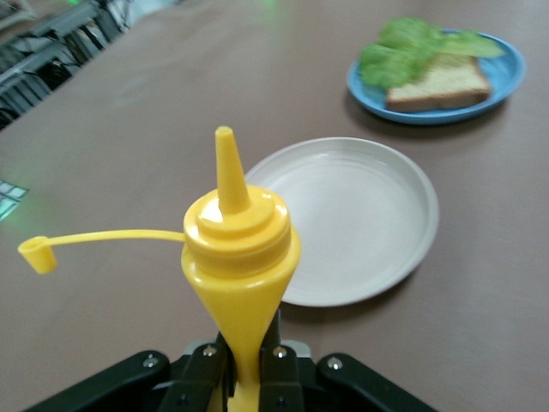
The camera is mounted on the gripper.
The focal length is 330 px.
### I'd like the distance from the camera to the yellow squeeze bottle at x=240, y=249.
approx. 108 mm

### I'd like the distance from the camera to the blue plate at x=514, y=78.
approx. 374 mm

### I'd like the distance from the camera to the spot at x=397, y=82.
approx. 417 mm

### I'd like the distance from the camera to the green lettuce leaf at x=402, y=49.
approx. 442 mm

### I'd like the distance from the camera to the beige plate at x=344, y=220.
approx. 327 mm

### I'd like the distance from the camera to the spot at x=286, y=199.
approx. 360 mm

